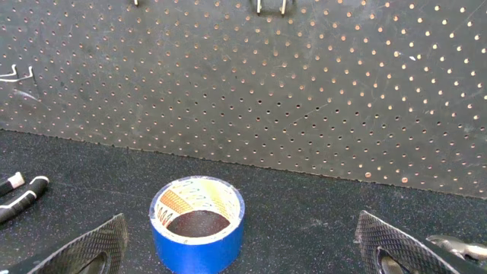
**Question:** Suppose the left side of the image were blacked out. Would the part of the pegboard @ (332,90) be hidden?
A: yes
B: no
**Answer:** B

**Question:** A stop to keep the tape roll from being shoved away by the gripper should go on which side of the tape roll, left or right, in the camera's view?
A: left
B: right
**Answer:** A

